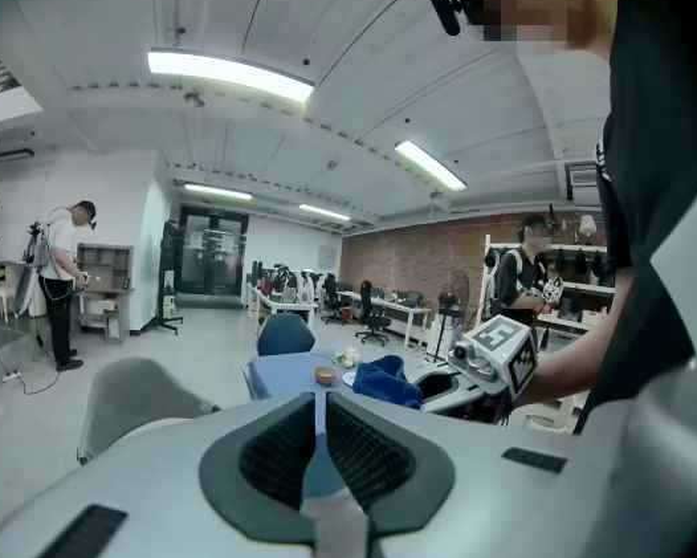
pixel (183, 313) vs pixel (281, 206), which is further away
Pixel (281, 206), I'd say.
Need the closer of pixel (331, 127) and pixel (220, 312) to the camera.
It's pixel (331, 127).
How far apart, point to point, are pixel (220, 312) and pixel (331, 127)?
Best guess: 4.43 m.
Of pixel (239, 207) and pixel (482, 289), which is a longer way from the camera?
Pixel (239, 207), it's more distant.
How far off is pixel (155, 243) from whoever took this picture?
Somewhere near 2.60 m.
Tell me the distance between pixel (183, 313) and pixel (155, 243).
~1.71 m
